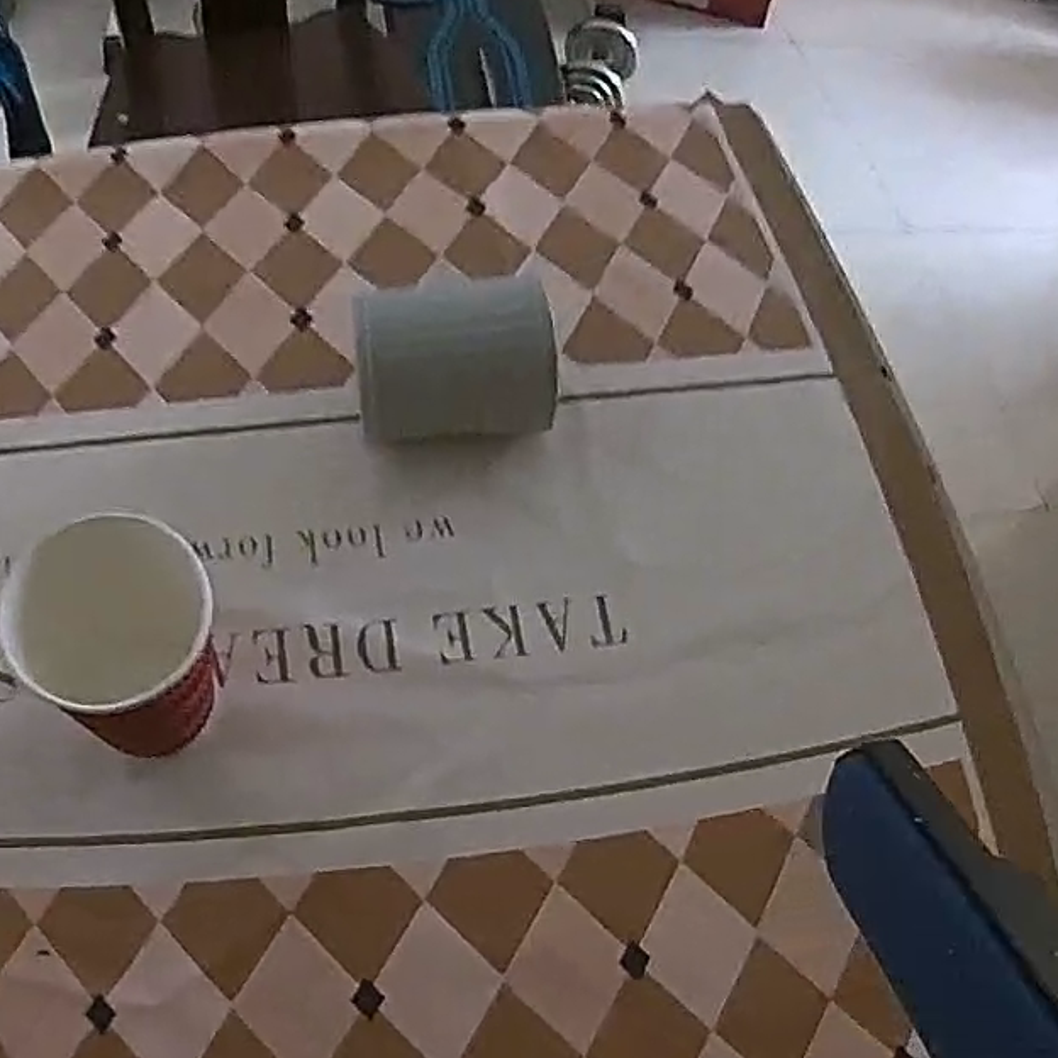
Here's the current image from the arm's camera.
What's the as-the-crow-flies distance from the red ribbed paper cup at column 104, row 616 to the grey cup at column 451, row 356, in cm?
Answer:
21.6 centimeters
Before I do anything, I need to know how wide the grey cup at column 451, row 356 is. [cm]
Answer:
10.2 centimeters
